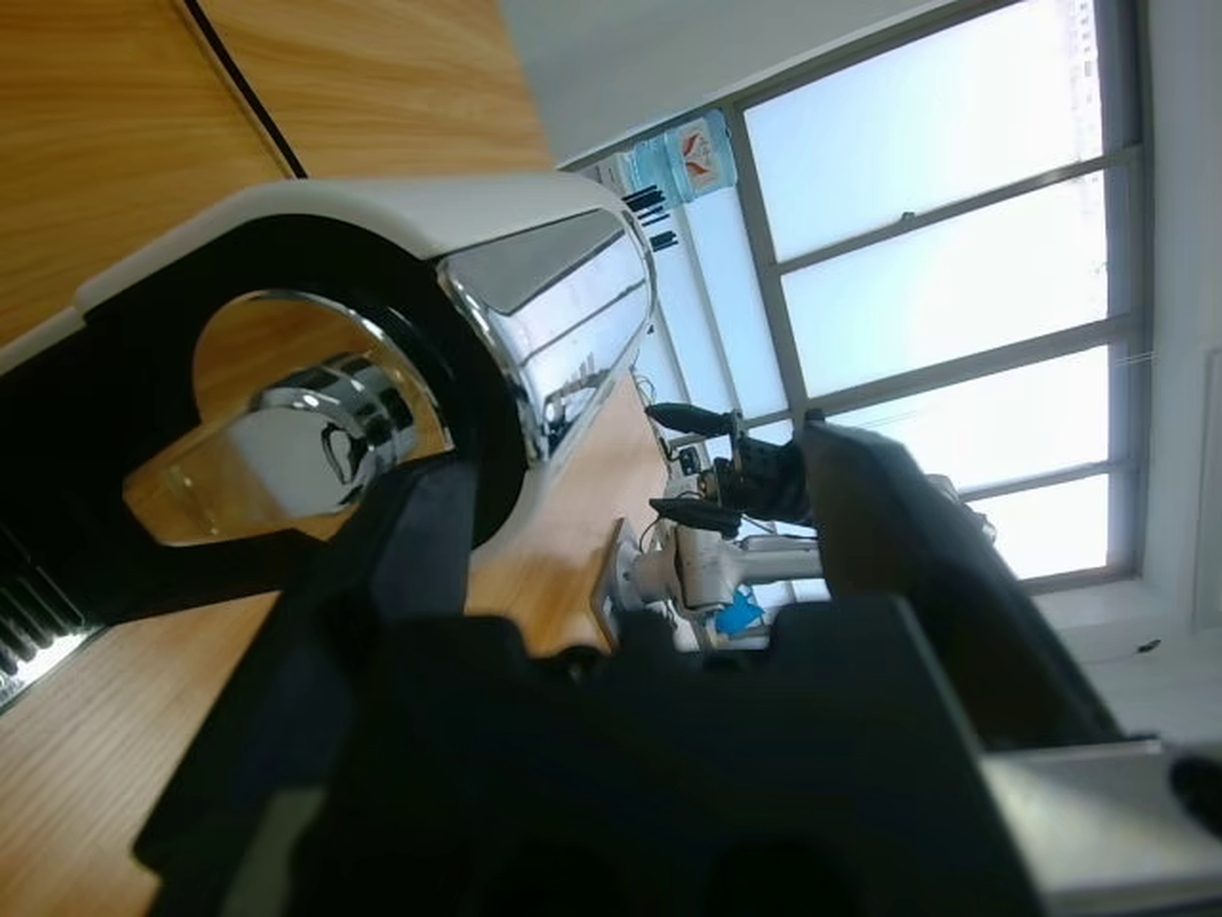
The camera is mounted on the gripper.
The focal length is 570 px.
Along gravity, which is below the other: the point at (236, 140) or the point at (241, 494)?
point at (236, 140)
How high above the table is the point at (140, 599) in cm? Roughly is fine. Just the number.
4
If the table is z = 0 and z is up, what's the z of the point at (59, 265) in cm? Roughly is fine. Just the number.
0
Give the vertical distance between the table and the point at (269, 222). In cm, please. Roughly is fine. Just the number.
17
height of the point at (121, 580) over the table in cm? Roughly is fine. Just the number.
5
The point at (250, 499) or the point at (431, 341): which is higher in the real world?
point at (431, 341)
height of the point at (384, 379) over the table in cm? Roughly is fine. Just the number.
18
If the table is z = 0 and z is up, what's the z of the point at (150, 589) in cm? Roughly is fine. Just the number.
5
